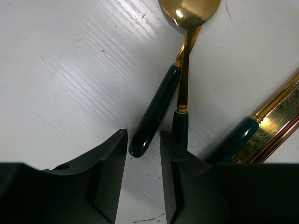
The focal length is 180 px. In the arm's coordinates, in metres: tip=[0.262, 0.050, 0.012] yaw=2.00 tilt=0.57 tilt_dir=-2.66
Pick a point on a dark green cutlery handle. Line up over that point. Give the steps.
Dark green cutlery handle: at (156, 109)
Going straight down, the gripper lands at: (142, 134)
Error right in the image ≈ 0.011 m
Error up in the image ≈ 0.021 m
Image right, in the arm's axes = (cos(yaw), sin(yaw)) = (cos(2.00), sin(2.00)) = (-0.416, 0.909)
Image up, in the arm's axes = (-sin(yaw), cos(yaw)) = (-0.909, -0.416)
Move = error right · image right + error up · image up = 0.011 · (-0.416, 0.909) + 0.021 · (-0.909, -0.416) = (-0.024, 0.001) m
Target = tip + move = (0.262, 0.050) + (-0.024, 0.001) = (0.238, 0.051) m
Length of the move = √((-0.024)² + 0.001²) = 0.024 m
Lined up before moving (within 0.02 m)? 0.024 ≥ 0.02, so no
